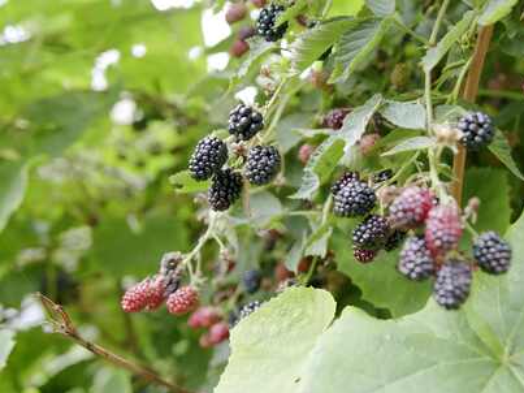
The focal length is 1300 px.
Prompt: What's the difference between how far pixel (185, 289) is and how far the blackberry at (442, 229) is from the camera? No need to be exact. Spell it out.
Response: one hundred sixty millimetres

Prompt: does the ripe black blackberry at (453, 284) sit further than 300 millimetres away from the lens
Yes or no?
Response: yes

Prompt: Is it pixel (412, 13) or pixel (219, 154) that's closer to the camera?
Response: pixel (219, 154)

Prompt: What's the depth to pixel (237, 156)? No need to be exact. Spell it out.
Response: six hundred eighty-six millimetres

Prompt: How far does the ripe black blackberry at (453, 284) sit from the blackberry at (442, 229)? No need to be exact. Spell it out.
Response: twenty-four millimetres

Prompt: Give an estimate of the distance between pixel (237, 156) and pixel (185, 289). No need to be exact. Spell it out.
Response: eighty-six millimetres

